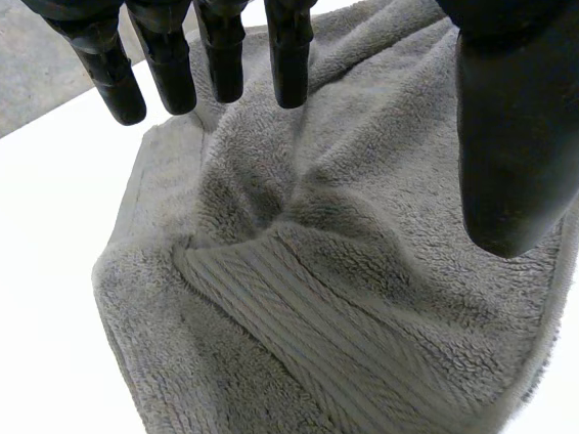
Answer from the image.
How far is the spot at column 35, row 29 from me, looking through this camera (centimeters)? 63.8
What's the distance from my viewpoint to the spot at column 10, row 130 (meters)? 0.672
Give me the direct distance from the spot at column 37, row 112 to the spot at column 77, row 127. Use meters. 0.167
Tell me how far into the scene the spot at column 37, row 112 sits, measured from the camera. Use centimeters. 68.0
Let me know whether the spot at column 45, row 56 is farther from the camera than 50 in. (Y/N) N
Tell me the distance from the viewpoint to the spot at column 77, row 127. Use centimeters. 57.4
